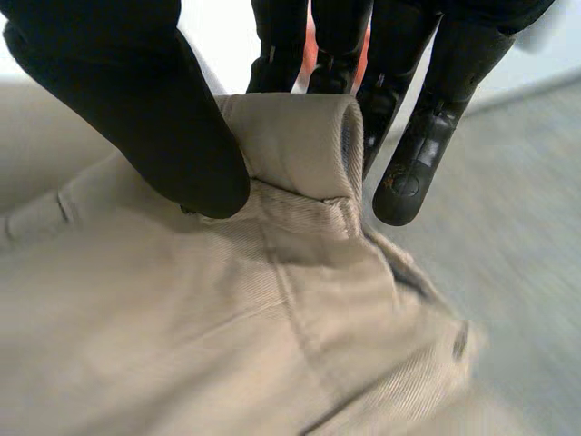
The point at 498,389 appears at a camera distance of 49.1cm.
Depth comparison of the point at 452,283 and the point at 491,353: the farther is the point at 452,283.
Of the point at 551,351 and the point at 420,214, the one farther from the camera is the point at 420,214.
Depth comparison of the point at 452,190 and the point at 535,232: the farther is the point at 452,190.
